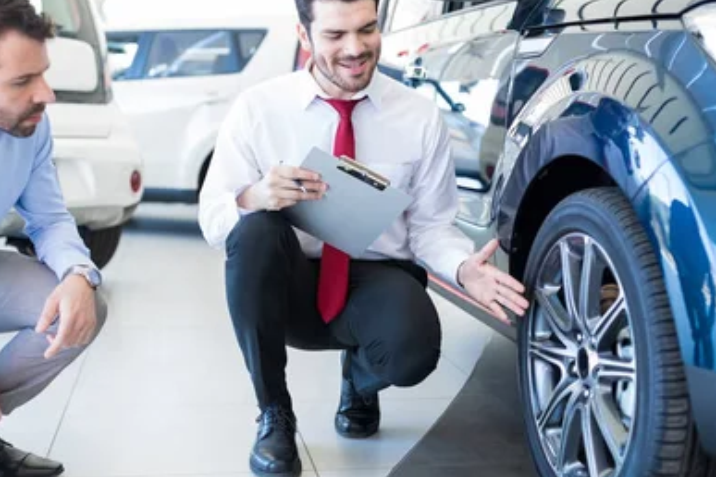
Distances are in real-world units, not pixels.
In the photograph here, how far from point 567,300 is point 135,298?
2884 millimetres

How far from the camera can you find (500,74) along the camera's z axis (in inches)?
98.1

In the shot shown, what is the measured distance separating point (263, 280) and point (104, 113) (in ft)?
7.20

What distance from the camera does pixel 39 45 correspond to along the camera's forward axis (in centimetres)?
207

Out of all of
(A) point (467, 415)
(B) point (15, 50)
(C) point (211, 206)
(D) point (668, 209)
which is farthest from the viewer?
(A) point (467, 415)

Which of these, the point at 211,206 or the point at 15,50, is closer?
the point at 15,50

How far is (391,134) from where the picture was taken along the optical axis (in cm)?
251

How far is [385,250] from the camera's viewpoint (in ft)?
8.47

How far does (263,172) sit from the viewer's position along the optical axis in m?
2.48

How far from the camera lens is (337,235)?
2359 millimetres

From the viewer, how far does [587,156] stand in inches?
74.8

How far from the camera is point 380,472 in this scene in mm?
2432

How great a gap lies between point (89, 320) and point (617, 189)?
3.66 feet

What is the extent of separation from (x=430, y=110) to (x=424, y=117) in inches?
1.2

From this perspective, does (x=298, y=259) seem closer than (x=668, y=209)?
No

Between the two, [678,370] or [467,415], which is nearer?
[678,370]

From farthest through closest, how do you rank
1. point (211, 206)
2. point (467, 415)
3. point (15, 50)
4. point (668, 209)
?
1. point (467, 415)
2. point (211, 206)
3. point (15, 50)
4. point (668, 209)

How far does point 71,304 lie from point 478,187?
1.04m

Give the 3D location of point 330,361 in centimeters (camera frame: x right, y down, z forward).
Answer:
(-9, 41, 350)

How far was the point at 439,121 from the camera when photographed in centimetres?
253

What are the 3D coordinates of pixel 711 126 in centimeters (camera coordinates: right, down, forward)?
(53, -17, 160)

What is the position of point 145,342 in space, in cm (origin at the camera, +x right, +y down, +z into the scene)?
(-76, 38, 372)

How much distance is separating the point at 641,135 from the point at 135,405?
1747 mm
